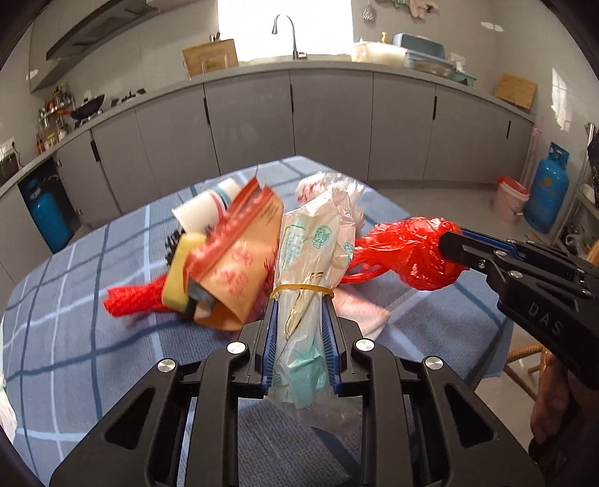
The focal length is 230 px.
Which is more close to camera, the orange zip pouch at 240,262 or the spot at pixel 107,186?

the orange zip pouch at 240,262

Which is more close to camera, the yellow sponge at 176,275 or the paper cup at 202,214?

the yellow sponge

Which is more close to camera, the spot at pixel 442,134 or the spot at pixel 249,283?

the spot at pixel 249,283

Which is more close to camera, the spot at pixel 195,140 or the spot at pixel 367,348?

the spot at pixel 367,348

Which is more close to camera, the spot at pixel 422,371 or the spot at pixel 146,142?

the spot at pixel 422,371

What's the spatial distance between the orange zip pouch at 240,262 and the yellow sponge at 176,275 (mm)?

roughly 59 mm

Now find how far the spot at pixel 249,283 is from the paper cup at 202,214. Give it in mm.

roughly 119 mm

